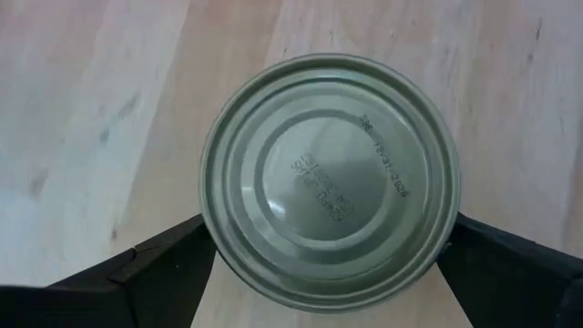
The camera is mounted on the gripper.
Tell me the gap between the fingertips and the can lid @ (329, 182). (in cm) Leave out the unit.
2.5
